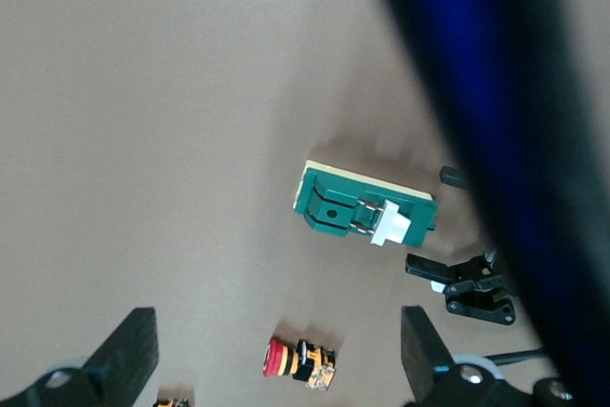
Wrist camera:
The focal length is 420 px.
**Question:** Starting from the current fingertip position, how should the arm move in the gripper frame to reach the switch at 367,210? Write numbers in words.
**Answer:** six centimetres right, then zero centimetres up, then nineteen centimetres forward

